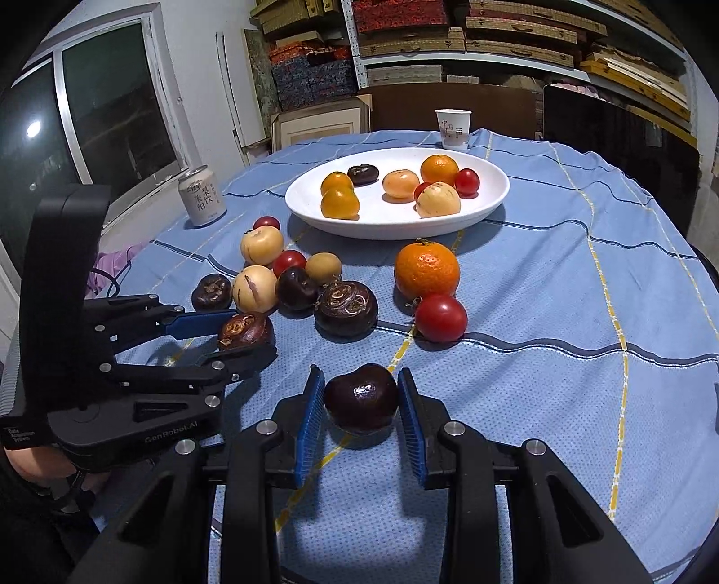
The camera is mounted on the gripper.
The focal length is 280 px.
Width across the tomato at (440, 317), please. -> About 1.2 inches
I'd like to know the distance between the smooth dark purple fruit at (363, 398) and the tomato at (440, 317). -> About 2.8 inches
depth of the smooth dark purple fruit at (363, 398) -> About 4.3 inches
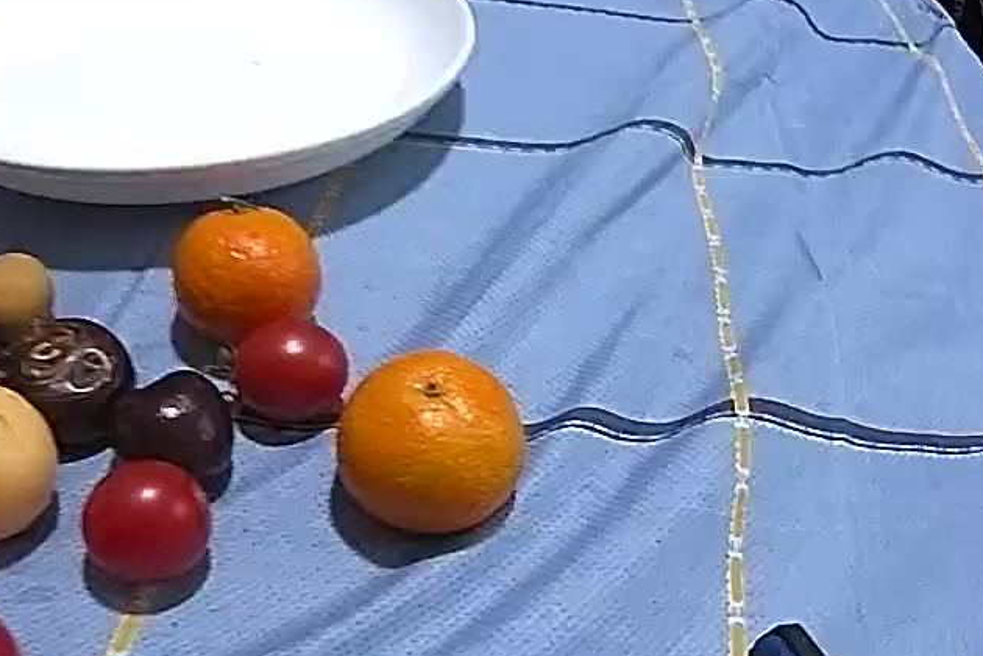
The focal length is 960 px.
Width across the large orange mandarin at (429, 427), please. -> About 1.8 inches
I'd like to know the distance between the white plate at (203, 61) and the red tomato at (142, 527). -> About 10.7 inches
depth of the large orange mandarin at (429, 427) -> About 9.0 inches
